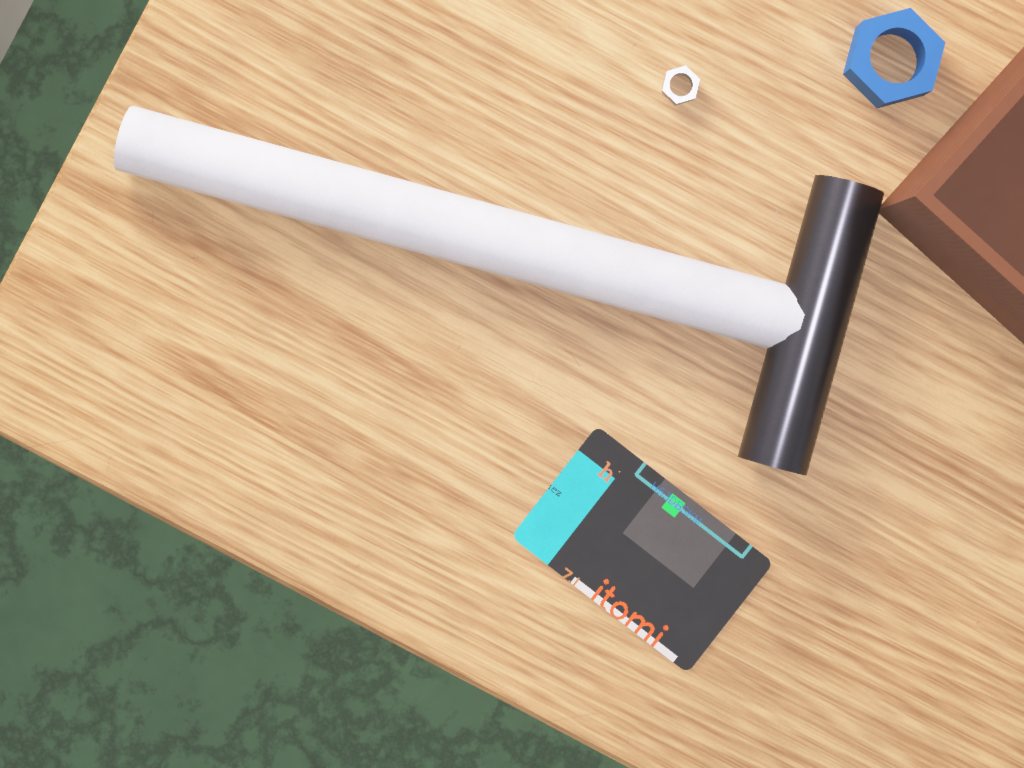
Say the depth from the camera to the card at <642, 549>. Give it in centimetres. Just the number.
77.6
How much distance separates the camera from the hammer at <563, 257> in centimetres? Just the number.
74.9
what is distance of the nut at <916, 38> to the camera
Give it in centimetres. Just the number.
76.0
